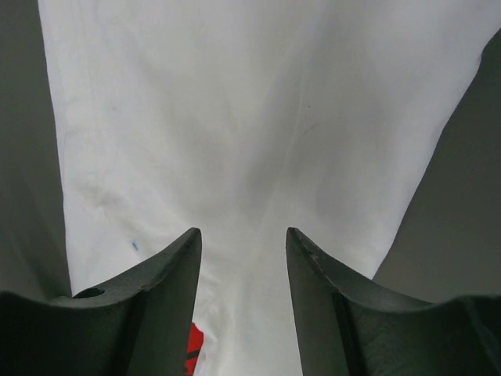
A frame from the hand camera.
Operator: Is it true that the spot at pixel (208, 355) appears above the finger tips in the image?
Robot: nope
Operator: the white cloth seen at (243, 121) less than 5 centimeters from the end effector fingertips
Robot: nope
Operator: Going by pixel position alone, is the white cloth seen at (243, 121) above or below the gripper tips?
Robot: above
